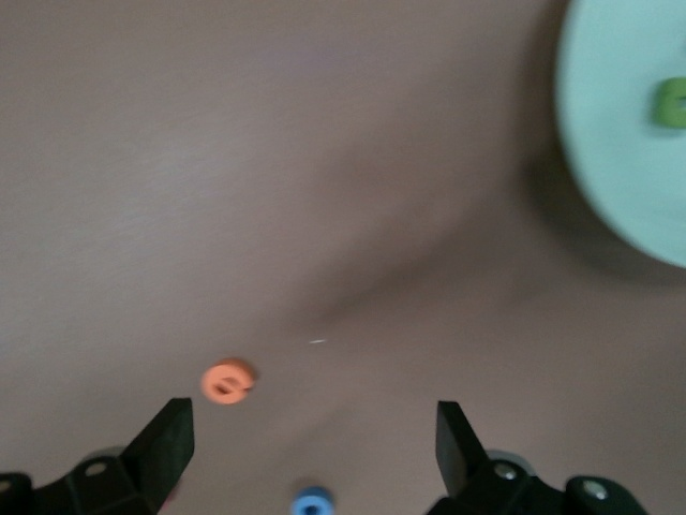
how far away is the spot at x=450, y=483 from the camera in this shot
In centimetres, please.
Around 12.5 centimetres
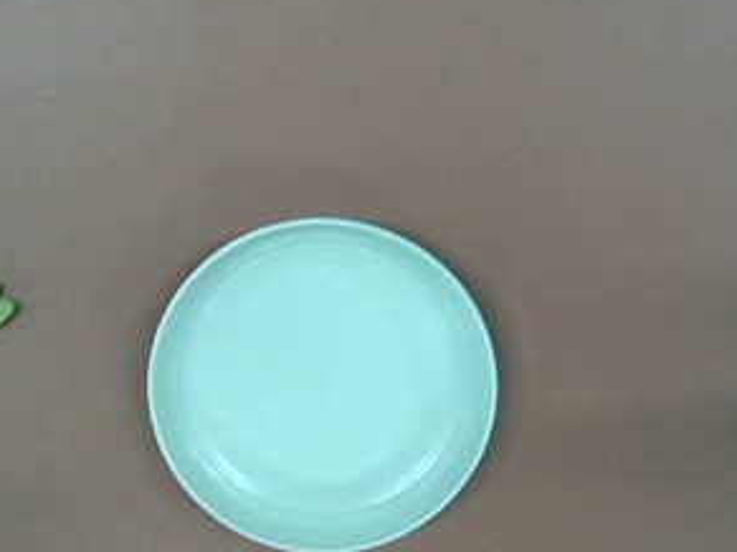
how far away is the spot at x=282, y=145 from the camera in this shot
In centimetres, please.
Around 55.7 centimetres
